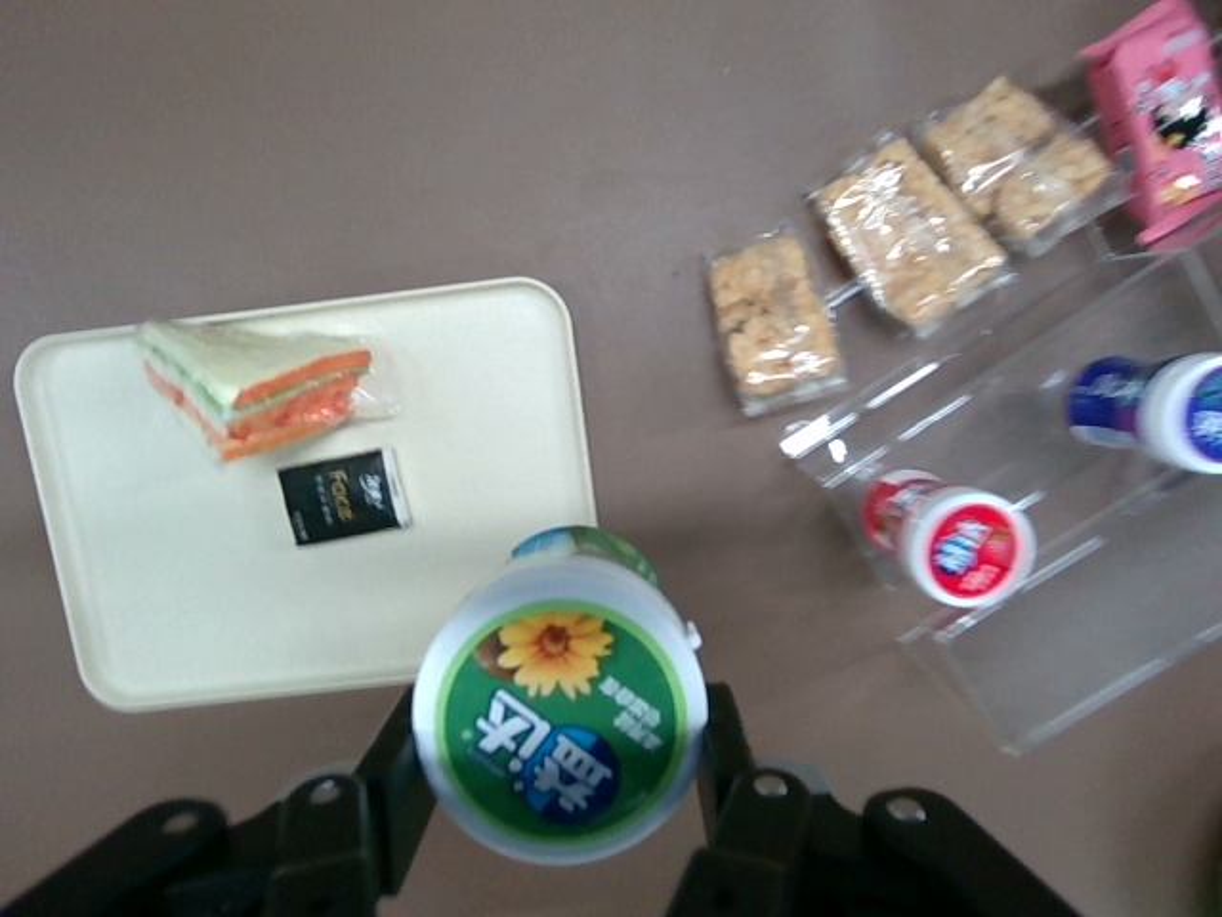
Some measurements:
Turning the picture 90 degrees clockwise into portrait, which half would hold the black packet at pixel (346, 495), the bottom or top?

top

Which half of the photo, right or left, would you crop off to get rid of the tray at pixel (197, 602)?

left

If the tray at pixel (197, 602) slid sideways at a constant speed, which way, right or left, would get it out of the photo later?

right

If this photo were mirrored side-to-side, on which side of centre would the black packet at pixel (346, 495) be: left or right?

right

